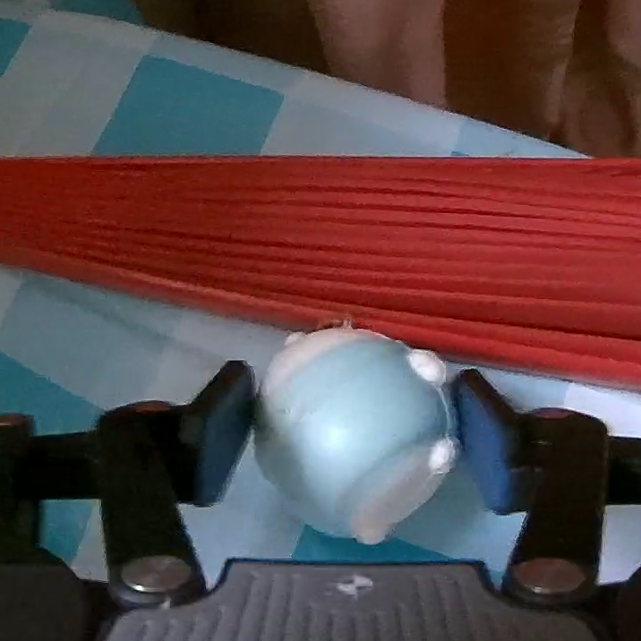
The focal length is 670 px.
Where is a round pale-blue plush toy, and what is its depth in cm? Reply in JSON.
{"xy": [355, 434], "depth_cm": 12.8}
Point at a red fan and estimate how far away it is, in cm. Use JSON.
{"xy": [584, 269], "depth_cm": 16.0}
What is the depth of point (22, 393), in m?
0.174
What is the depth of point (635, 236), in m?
0.160
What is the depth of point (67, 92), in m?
0.212
